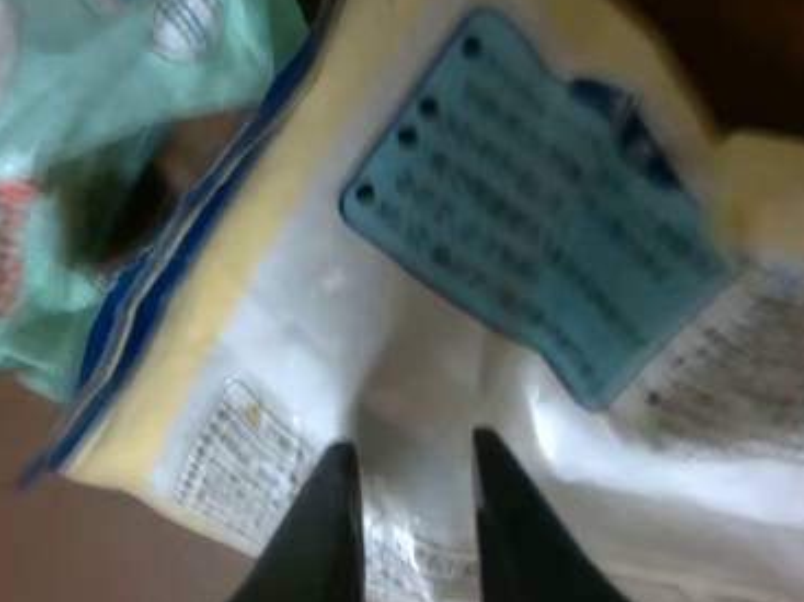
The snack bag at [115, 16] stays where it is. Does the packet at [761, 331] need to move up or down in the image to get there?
up
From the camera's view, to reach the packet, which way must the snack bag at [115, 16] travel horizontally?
right
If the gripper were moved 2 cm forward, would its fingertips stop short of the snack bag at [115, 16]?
Yes.
